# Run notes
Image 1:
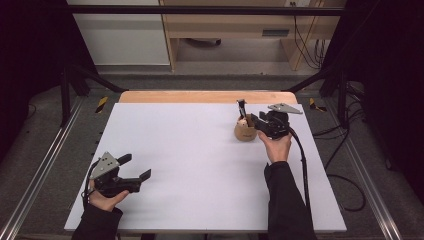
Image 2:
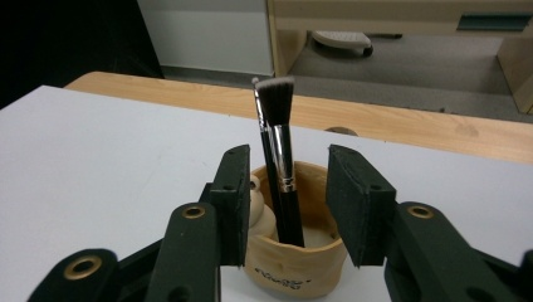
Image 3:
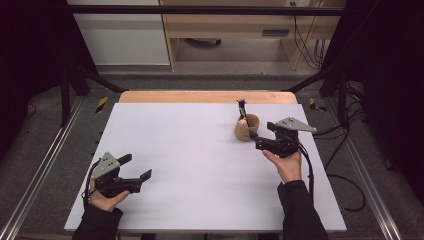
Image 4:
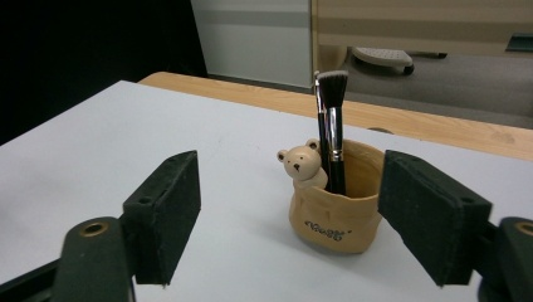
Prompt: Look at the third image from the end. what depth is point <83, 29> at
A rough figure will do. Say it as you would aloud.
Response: one hundred twenty-three centimetres

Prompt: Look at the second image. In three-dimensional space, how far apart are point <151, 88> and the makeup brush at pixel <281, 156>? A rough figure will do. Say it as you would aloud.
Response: forty centimetres

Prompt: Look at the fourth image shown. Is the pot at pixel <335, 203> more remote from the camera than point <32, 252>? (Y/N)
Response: N

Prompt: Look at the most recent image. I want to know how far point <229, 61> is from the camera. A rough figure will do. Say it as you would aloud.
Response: one hundred seventy centimetres

